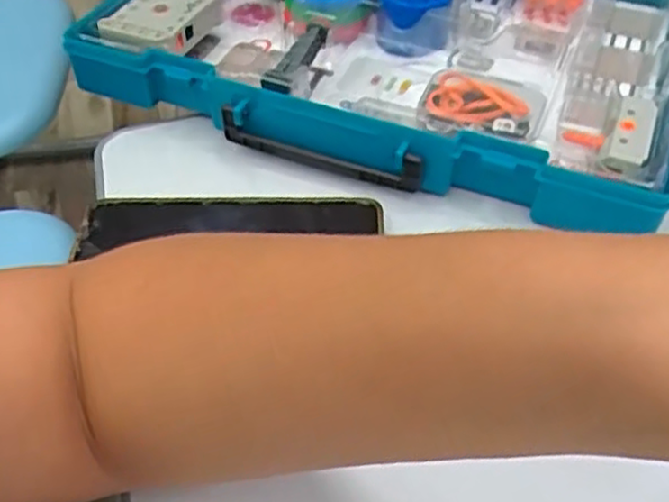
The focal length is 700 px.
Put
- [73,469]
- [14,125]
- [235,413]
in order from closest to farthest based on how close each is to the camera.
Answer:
[235,413] < [73,469] < [14,125]

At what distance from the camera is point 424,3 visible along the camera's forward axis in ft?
1.459

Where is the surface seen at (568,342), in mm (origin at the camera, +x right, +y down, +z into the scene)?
(42, 17, 131)

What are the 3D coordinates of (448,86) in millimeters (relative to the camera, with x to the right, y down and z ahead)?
(64, -92, 392)

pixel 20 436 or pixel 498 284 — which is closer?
pixel 498 284

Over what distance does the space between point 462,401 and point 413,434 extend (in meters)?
0.029

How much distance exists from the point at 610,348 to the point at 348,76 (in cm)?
35.0

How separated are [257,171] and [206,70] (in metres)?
0.067

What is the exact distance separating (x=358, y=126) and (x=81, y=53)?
178mm

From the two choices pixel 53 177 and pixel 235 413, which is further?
pixel 53 177

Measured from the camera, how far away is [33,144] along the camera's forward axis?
1294mm

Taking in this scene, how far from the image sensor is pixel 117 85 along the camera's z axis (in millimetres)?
427

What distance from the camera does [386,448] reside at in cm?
19.6

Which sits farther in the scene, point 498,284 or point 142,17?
point 142,17

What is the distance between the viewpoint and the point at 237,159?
428mm

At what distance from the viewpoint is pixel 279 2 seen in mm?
487

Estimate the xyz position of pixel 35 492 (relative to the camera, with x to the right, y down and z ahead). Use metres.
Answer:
(-0.100, 0.081, 0.236)

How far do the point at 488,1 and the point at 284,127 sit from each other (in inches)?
7.98

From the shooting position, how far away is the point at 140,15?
1.420 ft

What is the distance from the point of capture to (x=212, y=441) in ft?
0.737

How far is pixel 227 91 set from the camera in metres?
0.401

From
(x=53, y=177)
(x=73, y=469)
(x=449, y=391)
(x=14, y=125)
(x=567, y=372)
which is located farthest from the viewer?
(x=53, y=177)

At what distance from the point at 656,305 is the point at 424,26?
35.9cm
